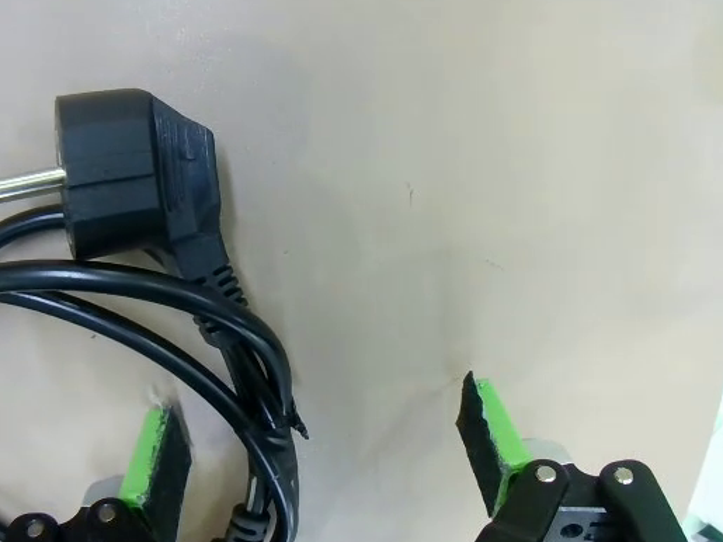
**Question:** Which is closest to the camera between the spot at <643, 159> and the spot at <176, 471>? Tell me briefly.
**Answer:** The spot at <176, 471>, it seems.

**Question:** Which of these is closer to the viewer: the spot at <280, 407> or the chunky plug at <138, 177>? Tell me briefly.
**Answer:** The chunky plug at <138, 177> sits closer.

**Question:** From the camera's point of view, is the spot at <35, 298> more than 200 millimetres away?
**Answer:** no

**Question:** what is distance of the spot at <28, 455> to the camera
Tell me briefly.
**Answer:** Roughly 137 millimetres from the viewpoint.

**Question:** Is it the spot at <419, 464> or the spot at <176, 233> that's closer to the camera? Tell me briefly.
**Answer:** The spot at <176, 233> is nearer.

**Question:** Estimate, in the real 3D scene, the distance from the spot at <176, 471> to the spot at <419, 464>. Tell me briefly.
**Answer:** Close to 86 millimetres.

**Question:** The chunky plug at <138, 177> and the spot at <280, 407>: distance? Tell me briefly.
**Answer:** About 72 millimetres, straight-line.

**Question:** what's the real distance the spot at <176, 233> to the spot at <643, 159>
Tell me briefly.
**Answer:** Somewhere around 148 millimetres.

